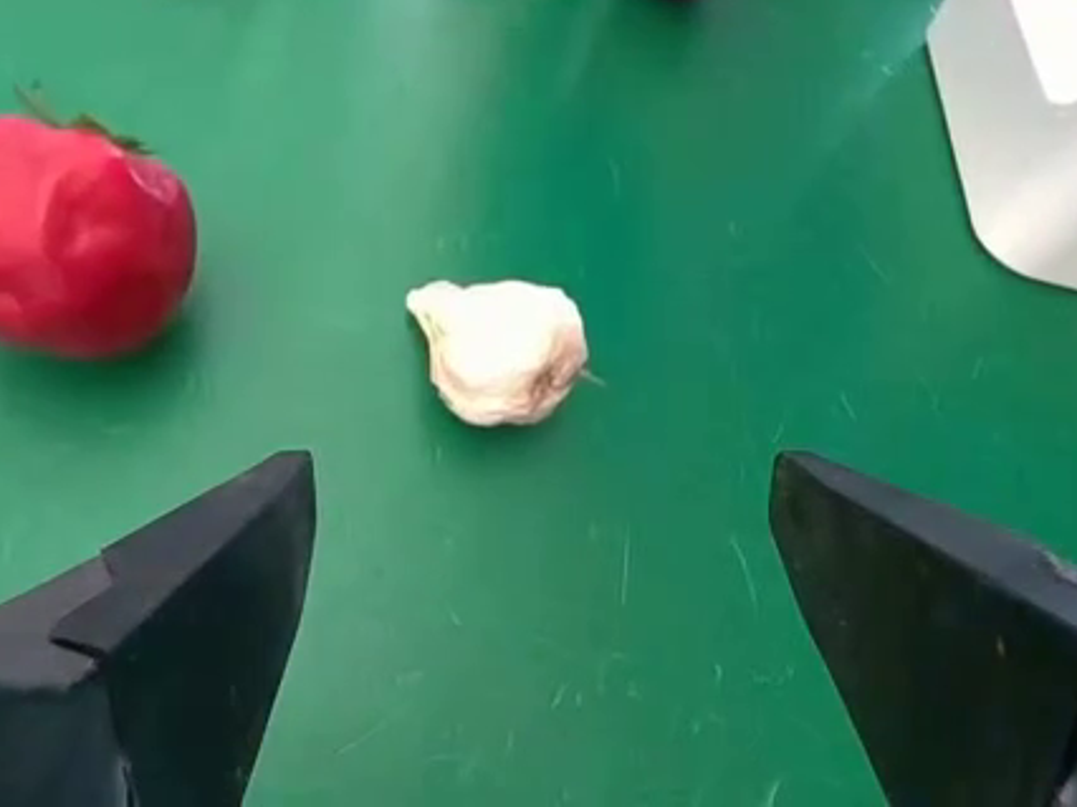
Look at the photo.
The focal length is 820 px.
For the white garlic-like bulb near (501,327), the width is 5 cm.
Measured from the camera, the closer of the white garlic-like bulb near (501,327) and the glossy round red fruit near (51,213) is the glossy round red fruit.
